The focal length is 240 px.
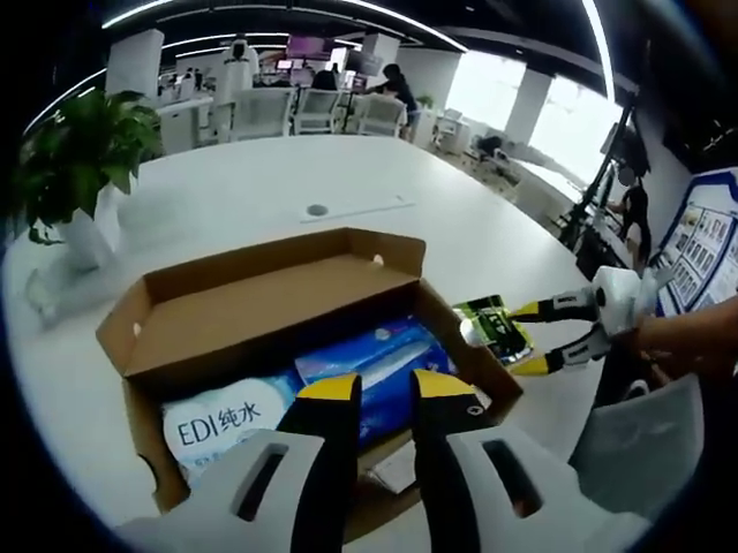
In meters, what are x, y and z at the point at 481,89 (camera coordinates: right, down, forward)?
(2.200, -3.849, 3.924)

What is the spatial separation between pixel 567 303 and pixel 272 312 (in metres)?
0.333

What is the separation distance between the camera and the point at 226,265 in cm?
26.0

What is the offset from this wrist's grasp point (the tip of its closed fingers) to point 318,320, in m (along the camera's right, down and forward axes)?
(-0.046, -0.007, 0.063)

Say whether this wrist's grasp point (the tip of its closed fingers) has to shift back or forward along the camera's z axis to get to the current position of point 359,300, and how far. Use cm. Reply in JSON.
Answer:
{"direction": "forward", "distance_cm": 8.1}

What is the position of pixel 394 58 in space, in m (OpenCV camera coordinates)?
(0.396, -5.489, 4.676)

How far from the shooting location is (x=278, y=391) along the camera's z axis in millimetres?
155

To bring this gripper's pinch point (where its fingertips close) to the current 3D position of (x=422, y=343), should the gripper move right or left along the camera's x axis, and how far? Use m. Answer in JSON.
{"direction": "right", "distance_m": 0.043}

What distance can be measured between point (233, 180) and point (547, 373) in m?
0.694

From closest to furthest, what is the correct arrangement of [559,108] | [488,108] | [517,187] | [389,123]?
[517,187] < [389,123] < [559,108] < [488,108]

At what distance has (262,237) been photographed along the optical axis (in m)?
0.365

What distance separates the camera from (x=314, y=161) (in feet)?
2.108

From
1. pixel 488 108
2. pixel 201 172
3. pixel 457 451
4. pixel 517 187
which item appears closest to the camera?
pixel 457 451

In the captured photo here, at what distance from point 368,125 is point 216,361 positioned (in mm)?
3032

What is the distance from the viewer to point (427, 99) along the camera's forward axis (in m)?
3.879

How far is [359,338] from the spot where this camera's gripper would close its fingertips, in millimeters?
94

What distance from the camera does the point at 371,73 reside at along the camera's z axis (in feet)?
9.319

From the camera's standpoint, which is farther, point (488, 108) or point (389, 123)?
point (488, 108)

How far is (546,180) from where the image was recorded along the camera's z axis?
1.726 meters

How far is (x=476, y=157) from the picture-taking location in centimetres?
401.4

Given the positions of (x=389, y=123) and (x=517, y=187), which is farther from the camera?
(x=389, y=123)

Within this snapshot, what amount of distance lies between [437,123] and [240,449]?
190.73 inches

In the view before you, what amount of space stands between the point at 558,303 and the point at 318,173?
58.8 cm

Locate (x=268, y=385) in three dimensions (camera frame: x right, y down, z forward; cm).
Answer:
(-8.4, 8.9, 15.5)

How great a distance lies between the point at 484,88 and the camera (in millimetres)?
3857

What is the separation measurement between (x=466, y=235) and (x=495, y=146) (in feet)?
14.423

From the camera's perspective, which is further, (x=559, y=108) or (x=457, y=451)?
(x=559, y=108)
